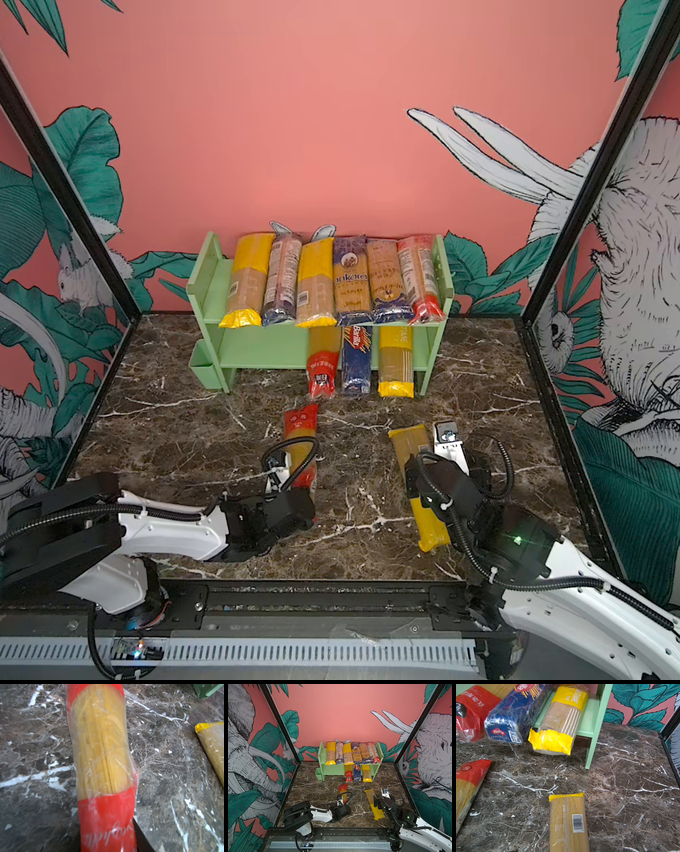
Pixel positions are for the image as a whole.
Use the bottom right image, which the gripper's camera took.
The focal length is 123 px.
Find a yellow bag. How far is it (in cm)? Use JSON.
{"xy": [569, 825], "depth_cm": 26.4}
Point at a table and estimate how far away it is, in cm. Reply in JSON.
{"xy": [624, 797], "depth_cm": 35.2}
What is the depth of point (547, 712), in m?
0.250
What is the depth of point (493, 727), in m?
0.212
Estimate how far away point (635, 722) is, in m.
0.579
